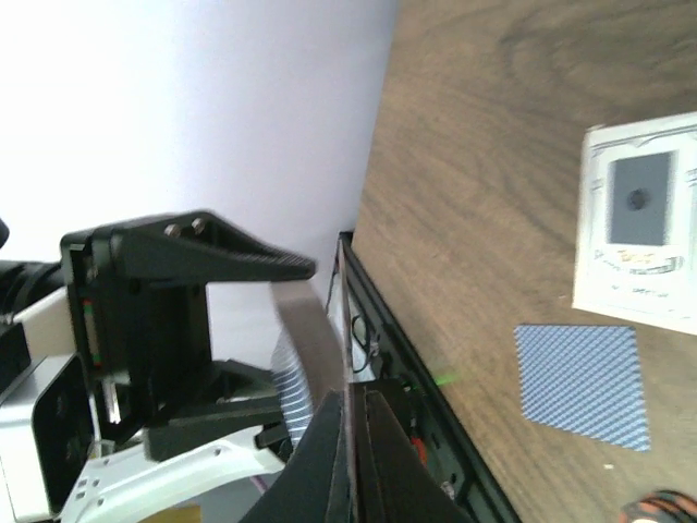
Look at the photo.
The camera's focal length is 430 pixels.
<question>What margin of depth does the point at (185,156) have over the point at (527,426)? (Unit: centimetres)</question>
<answer>About 25.6 cm</answer>
<question>Estimate the distance that separates the point at (308,437) and the point at (185,156). (Unit: centimetres)</question>
<answer>About 53.7 cm</answer>
<question>Which is the more faraway one, the point at (137,109) or the point at (183,489)?</question>
<answer>The point at (137,109)</answer>
<question>Which is further into the scene, the point at (260,335) or the point at (456,269)?</question>
<answer>The point at (260,335)</answer>
<question>does the point at (308,437) sit further than 4 cm away from the lens</question>
<answer>Yes</answer>
<question>how far the point at (137,109) from the point at (527,426)
(Unit: centimetres)</question>
<answer>About 51.6 cm</answer>
